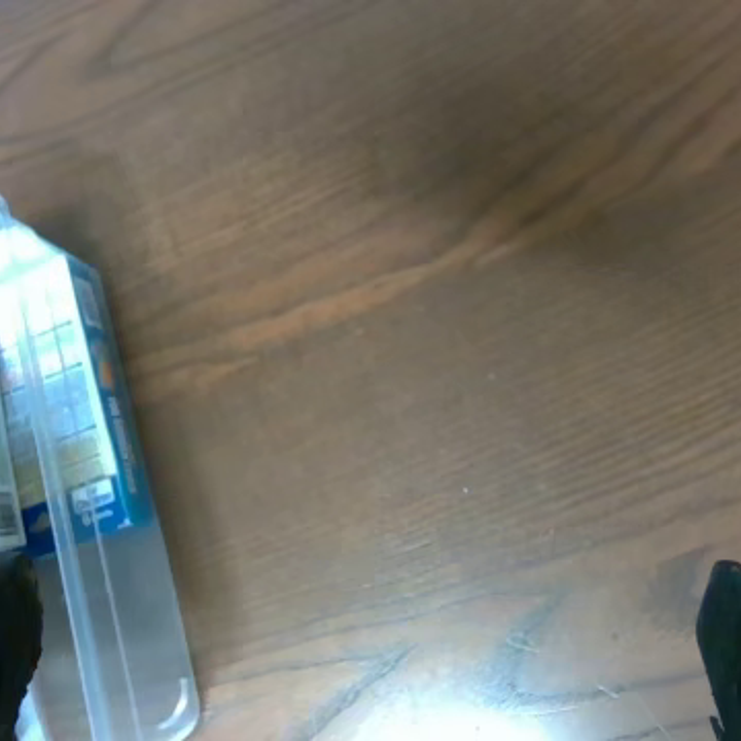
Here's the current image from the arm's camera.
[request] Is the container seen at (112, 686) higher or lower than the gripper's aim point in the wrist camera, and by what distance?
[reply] A correction of 22.0 centimetres down.
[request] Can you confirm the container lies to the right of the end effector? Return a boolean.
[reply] False
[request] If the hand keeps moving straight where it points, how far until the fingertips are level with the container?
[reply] Looks like 17.0 centimetres.
